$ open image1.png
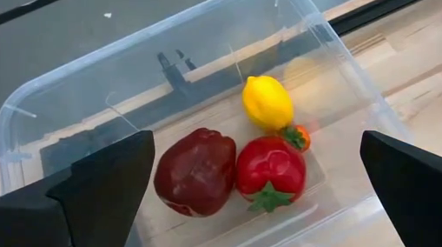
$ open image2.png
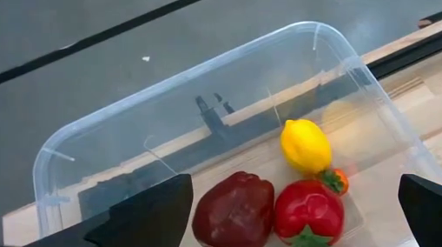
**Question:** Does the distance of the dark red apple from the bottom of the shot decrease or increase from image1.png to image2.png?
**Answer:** decrease

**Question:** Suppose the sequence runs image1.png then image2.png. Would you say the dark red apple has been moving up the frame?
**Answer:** no

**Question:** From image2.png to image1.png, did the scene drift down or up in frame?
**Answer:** up

